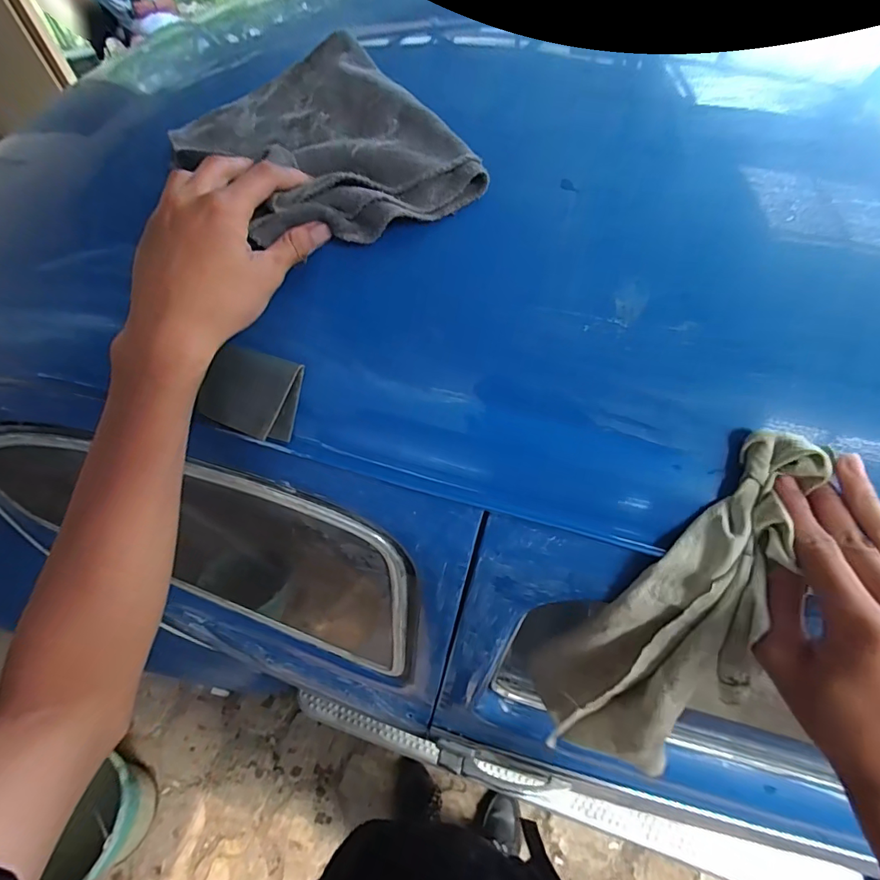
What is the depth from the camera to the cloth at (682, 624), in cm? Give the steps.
Opposite edges: (832, 458), (549, 745)
Real size across the line of sight ≈ 27.9 cm
Size in pixels = √((832 - 549)² + (745 - 458)²) = 403 px
Focal length ≈ 460 px
Distance from the camera = focal length × real size / size in pixels = 460 × 27.9 / 403 = 31.8 cm
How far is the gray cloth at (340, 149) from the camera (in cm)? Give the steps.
Opposite edges: (249, 243), (447, 124)
Real size across the line of sight ≈ 16.8 cm
Size in pixels = √((447 - 249)² + (243 - 124)²) = 231 px
Distance from the camera = focal length × real size / size in pixels = 460 × 16.8 / 231 = 33.5 cm
